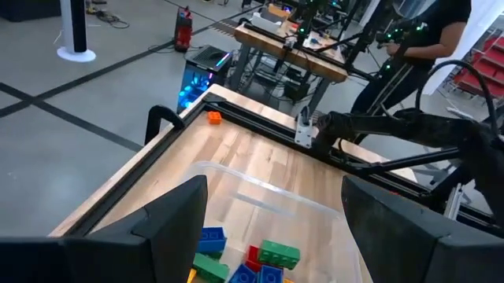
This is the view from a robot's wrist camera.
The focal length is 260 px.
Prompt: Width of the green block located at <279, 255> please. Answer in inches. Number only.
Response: 1.4

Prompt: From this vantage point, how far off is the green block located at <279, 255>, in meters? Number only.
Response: 0.398

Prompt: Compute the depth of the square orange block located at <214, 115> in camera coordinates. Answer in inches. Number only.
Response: 28.3

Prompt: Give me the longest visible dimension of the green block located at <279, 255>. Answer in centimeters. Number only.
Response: 6.3

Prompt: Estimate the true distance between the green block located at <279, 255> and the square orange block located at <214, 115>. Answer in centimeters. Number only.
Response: 43.6

